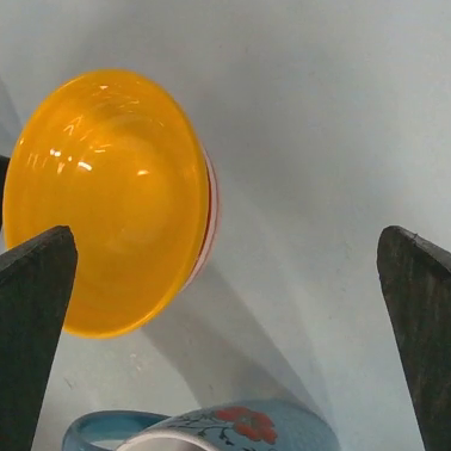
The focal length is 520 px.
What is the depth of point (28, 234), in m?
0.267
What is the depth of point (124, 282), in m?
0.241
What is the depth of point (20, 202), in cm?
26.9
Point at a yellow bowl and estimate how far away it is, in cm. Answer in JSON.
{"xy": [107, 167], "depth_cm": 25.9}
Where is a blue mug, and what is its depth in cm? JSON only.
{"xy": [258, 432], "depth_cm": 18.3}
